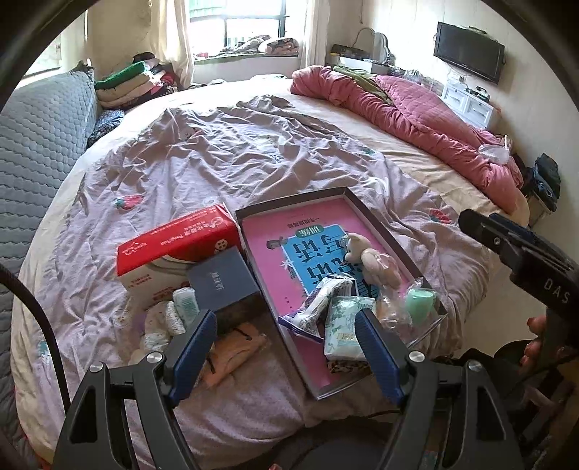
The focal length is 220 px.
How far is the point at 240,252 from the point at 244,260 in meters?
0.012

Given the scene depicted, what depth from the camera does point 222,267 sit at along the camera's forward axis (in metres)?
0.262

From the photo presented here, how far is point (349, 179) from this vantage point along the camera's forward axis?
18.67 inches

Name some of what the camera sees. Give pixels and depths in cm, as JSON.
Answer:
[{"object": "red tissue box", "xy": [173, 238], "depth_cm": 26.1}, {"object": "leopard-print cloth", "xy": [347, 366], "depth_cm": 21.3}, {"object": "small plush bear", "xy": [373, 260], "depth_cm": 27.7}, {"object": "red quilt", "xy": [416, 112], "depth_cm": 67.1}, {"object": "tissue pack", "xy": [343, 325], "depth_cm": 22.9}, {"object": "dark-rimmed shallow tray", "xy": [362, 208], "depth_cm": 39.0}]

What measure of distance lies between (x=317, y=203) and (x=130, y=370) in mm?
397

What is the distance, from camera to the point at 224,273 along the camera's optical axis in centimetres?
25.6

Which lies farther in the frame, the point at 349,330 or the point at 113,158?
the point at 113,158

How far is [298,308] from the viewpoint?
288mm

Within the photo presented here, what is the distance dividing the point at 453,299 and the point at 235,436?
40.0 centimetres

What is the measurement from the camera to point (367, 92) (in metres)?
0.810

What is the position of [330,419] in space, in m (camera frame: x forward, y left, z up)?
(0.218, -0.055, -0.210)

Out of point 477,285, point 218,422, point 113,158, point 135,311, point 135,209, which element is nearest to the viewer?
point 218,422

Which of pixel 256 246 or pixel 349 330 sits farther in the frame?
pixel 256 246

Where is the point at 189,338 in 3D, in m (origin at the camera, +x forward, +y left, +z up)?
(0.086, 0.043, -0.038)

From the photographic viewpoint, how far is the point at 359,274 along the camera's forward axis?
32.6 cm

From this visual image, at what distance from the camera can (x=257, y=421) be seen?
7.81 inches

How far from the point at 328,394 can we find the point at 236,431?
4.52 inches

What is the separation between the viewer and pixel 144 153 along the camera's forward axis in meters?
0.507
